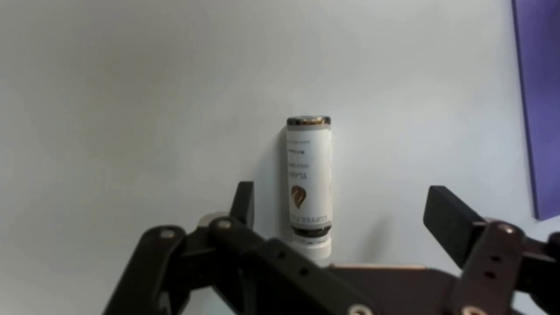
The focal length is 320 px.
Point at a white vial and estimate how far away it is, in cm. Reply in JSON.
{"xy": [308, 132], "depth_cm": 15.9}
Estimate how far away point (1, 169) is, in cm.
16.8
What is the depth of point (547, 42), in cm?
19.2
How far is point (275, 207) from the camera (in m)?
0.189
